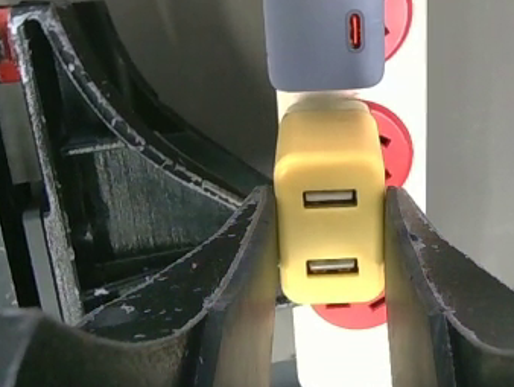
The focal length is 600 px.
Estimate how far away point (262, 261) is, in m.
0.104
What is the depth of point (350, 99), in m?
0.156
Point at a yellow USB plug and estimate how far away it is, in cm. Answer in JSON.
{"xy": [329, 172], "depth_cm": 12.8}
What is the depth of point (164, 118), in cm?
20.8
